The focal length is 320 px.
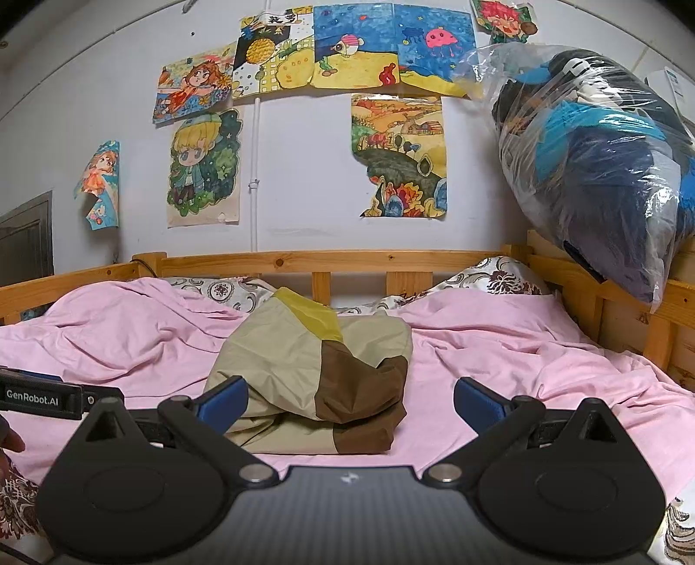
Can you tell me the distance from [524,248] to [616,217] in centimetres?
47.1

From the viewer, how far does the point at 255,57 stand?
758 mm

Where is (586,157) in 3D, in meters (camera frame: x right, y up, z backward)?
(0.350, 0.214, -0.346)

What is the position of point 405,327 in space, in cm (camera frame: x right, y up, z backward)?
(9.7, -4.5, -56.1)

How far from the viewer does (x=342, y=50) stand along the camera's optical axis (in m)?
0.74

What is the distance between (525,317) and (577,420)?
53.6 centimetres

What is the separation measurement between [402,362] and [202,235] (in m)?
0.74

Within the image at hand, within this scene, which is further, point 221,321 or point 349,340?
point 221,321

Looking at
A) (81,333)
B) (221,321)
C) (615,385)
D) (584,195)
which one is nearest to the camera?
(615,385)

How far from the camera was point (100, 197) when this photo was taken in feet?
2.40

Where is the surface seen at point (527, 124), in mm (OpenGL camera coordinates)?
(362, 363, -513)

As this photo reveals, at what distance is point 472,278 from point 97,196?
3.555ft

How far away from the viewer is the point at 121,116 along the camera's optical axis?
2.683 ft

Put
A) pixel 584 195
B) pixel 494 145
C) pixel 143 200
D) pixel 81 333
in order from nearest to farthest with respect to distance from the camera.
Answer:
pixel 584 195, pixel 81 333, pixel 494 145, pixel 143 200

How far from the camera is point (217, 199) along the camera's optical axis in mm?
862

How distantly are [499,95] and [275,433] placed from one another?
87.2 cm

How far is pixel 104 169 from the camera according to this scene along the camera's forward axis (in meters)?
0.76

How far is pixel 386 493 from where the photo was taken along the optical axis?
0.05 meters

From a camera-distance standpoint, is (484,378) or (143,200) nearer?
(484,378)

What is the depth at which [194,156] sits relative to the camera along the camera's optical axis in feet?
2.75

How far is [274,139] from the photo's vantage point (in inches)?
32.44

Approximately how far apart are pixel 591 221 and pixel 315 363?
17.43 inches
